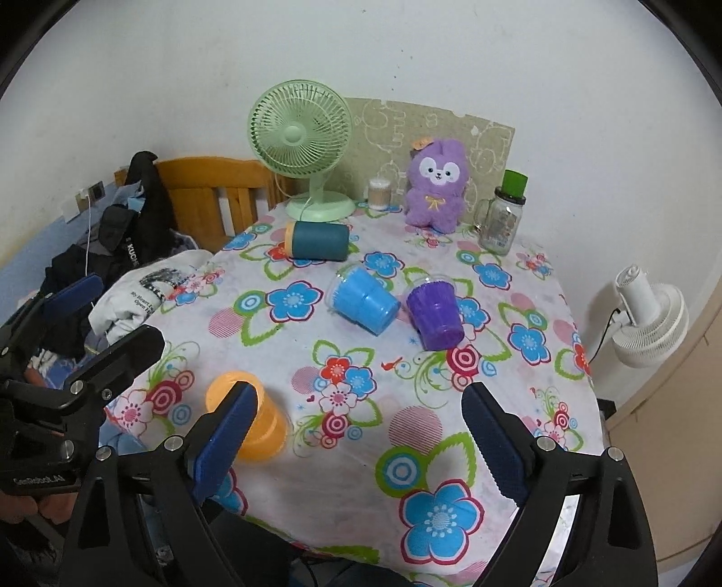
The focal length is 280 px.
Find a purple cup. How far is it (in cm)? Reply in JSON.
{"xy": [436, 316], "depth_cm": 33.0}
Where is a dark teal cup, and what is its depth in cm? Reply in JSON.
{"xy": [318, 242], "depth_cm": 46.6}
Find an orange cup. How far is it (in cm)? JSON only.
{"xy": [266, 429], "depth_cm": 21.8}
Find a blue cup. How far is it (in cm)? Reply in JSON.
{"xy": [366, 300], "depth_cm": 34.4}
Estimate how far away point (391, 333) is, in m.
0.376
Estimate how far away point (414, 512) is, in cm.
20.7
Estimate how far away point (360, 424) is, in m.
0.278
